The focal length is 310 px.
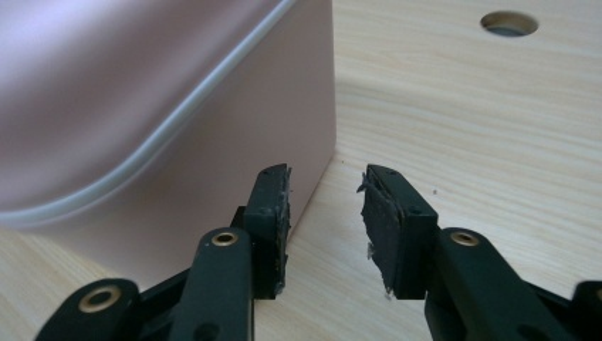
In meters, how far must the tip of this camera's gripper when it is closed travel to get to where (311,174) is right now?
0.09

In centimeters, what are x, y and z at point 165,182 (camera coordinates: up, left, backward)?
(-0.4, 4.2, -9.7)

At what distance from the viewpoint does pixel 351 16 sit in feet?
1.13

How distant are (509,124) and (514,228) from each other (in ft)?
0.28

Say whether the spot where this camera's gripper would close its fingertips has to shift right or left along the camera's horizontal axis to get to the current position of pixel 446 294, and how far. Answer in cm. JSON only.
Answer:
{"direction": "right", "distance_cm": 2.3}

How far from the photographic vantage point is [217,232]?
7.3 cm

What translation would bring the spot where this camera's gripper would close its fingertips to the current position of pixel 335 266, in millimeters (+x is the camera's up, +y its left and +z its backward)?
(-49, -11, -65)

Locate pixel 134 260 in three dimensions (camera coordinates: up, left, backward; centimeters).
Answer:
(-2.6, 4.8, -8.8)

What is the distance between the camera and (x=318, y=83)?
172 millimetres

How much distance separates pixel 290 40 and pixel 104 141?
0.07m

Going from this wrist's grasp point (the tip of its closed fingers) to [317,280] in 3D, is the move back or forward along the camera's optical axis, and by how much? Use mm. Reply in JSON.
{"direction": "forward", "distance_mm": 62}

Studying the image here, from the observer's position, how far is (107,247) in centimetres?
9.7

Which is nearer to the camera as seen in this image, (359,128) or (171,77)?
(171,77)

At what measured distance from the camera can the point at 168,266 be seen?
95 millimetres

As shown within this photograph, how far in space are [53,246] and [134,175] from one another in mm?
184

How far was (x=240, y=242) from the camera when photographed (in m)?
0.07

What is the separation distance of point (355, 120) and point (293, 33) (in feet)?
0.44

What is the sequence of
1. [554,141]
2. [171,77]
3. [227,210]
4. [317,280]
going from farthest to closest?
[554,141], [317,280], [227,210], [171,77]

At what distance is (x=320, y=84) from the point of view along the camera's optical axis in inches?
6.89

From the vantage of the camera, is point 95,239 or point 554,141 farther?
point 554,141

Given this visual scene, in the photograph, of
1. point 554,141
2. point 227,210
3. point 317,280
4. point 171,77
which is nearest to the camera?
point 171,77

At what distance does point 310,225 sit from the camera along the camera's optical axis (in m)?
0.20

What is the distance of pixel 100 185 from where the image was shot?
3.13 inches

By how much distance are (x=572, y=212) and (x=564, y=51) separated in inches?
6.58

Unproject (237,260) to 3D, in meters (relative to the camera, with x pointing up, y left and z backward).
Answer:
(-0.018, 0.013, -0.063)
